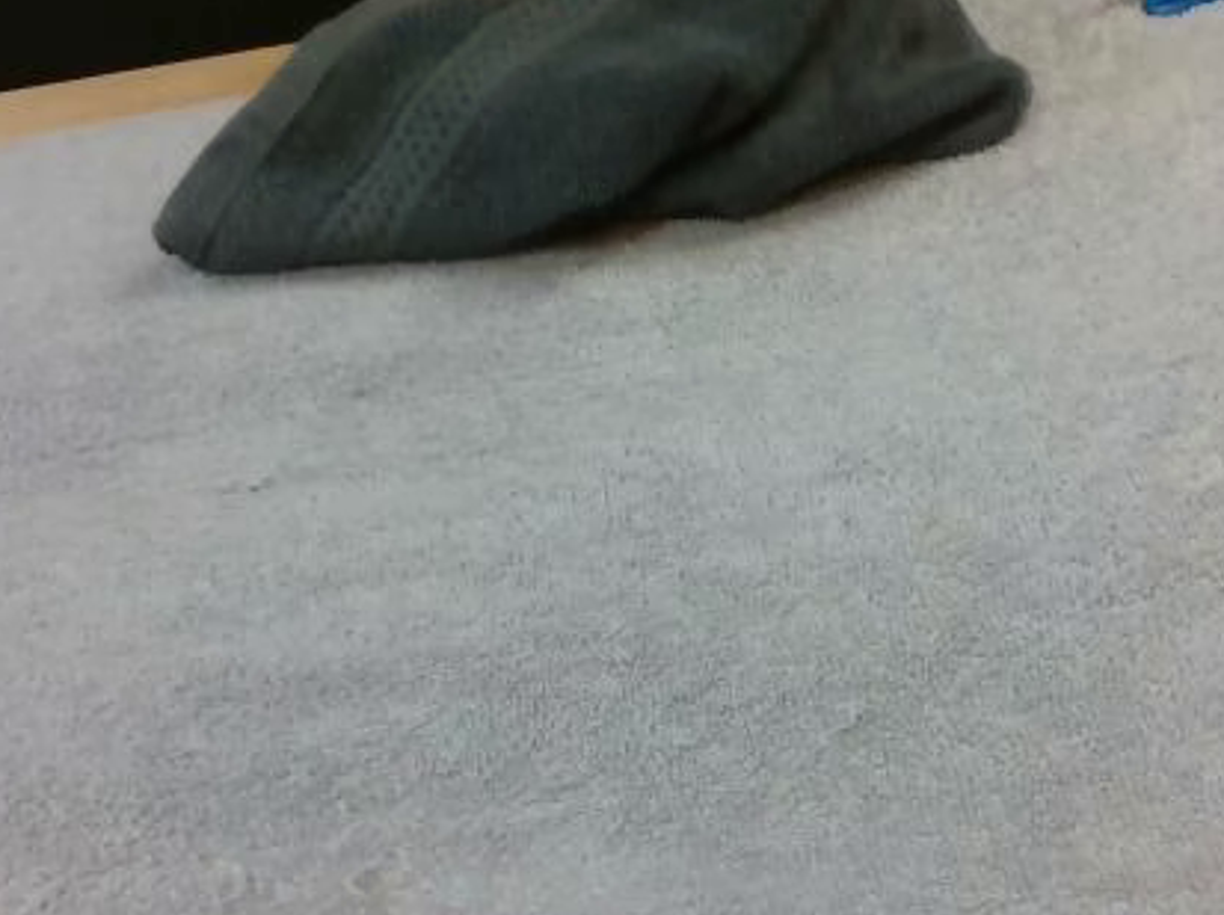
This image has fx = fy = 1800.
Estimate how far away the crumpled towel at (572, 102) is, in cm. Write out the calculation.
True size ≈ 26.4 cm
Edges: (178, 181), (971, 23)
Size in pixels = √((971 - 178)² + (181 - 23)²) = 809 px
Distance from the camera = focal length · true size / size in pixels = 1800 · 26.4 / 809 = 58.7 cm
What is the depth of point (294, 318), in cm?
57.3
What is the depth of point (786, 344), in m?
0.528
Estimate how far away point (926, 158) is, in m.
0.583
